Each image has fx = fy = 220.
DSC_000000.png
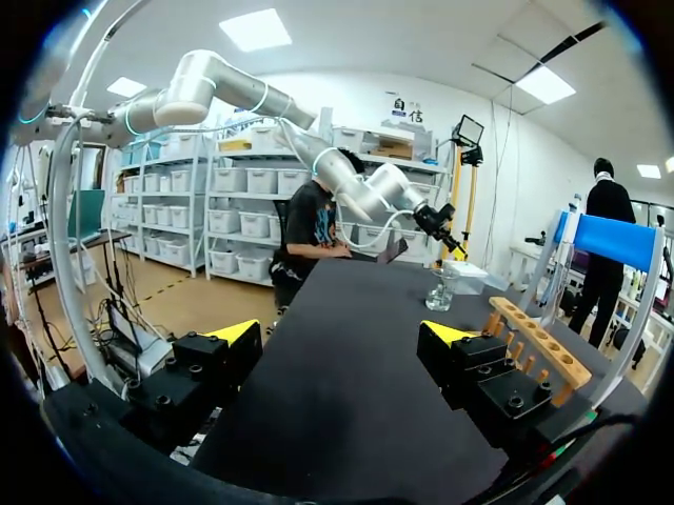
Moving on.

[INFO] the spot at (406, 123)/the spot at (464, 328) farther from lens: spot at (406, 123)
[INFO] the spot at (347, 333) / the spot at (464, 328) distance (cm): 23.5
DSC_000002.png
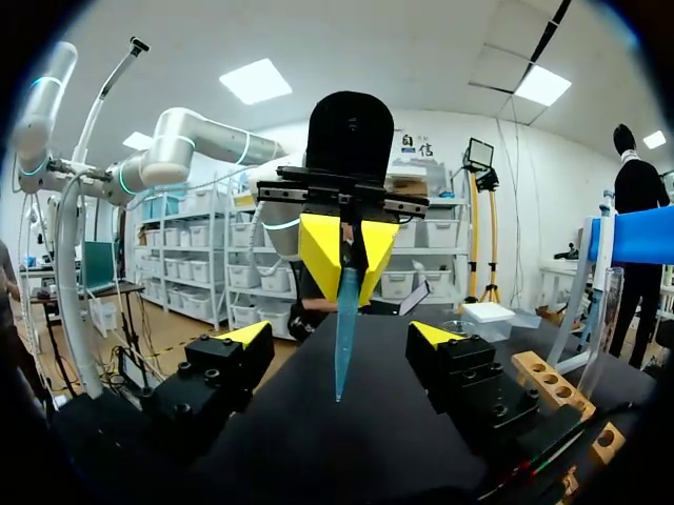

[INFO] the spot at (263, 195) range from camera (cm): 16.0
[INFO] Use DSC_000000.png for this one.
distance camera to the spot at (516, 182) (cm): 214.9
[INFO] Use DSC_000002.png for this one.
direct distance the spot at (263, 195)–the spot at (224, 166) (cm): 323.7
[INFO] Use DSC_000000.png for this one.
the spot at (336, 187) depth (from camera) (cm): 60.9
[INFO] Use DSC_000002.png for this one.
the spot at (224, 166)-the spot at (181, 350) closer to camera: spot at (181, 350)
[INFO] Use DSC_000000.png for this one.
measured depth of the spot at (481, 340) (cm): 7.2
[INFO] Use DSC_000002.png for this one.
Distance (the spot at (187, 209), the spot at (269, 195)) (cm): 292.1
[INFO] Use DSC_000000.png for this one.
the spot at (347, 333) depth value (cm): 34.3
